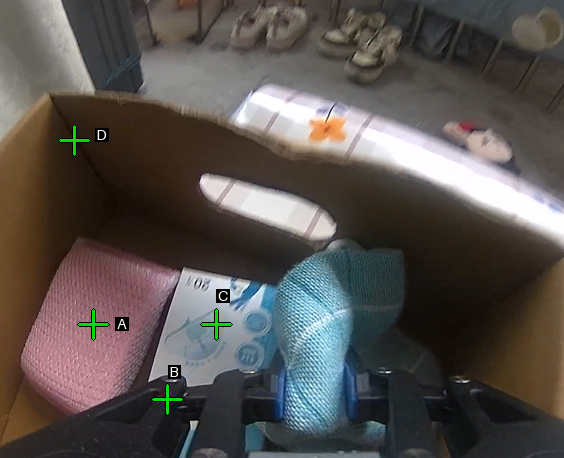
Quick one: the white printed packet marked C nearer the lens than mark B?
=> No
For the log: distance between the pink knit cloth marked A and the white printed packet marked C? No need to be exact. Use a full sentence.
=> The actual distance between the pink knit cloth marked A and the white printed packet marked C is close to 3 in.
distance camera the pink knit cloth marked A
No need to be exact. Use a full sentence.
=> The z-distance from the camera to the pink knit cloth marked A is 7 in.
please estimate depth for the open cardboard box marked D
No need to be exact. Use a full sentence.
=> By my estimate, the open cardboard box marked D is 8 in from the camera.
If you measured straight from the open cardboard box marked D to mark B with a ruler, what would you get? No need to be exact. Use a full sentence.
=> A string stretched from the open cardboard box marked D to mark B would measure 7 in.
